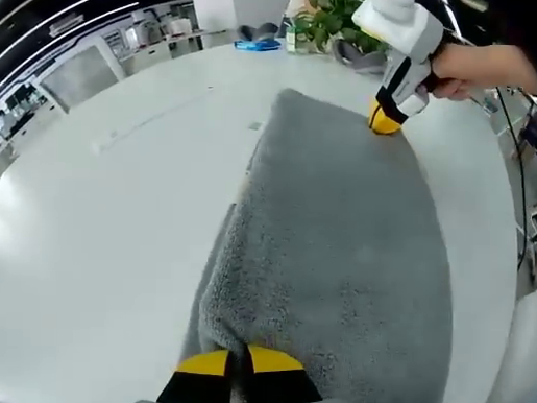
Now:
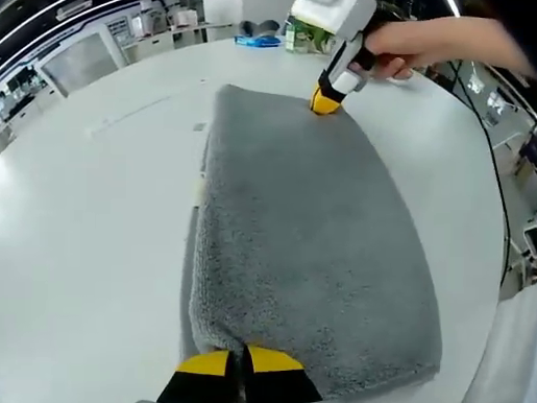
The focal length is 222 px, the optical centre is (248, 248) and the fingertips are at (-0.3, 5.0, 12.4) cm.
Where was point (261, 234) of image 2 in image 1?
[290, 242]
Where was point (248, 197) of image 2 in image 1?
[286, 204]
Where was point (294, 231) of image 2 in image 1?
[326, 246]
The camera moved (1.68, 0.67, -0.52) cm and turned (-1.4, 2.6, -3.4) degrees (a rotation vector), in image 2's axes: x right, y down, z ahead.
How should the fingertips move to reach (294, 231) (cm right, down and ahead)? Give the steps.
In image 1: (326, 246)
Lens distortion: too large to triangulate
Depth by eye ≈ 14.9 cm
Right of the camera = (x − centre x) × depth ÷ focal length = (294 − 248) × 14.9 ÷ 222 = 3.1 cm
Down from the camera = (y − centre y) × depth ÷ focal length = (231 − 248) × 14.9 ÷ 222 = -1.1 cm
Offset = (right, down, depth) − fingertips = (3.1, -1.1, 14.9) − (-0.3, 5.0, 12.4) = (3.4, -6.1, 2.5) cm
Between the fingers? no
